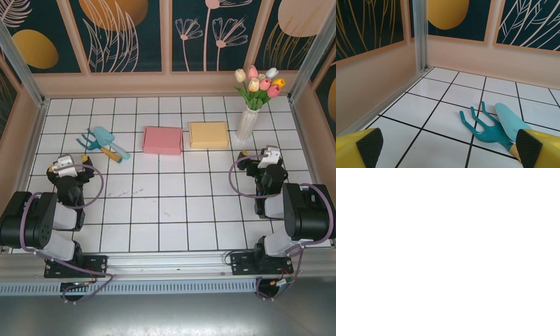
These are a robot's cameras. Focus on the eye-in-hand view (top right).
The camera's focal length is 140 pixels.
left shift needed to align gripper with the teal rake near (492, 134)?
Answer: no
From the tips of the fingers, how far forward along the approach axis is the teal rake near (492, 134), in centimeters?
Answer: The teal rake near (492, 134) is 12.4 cm ahead.
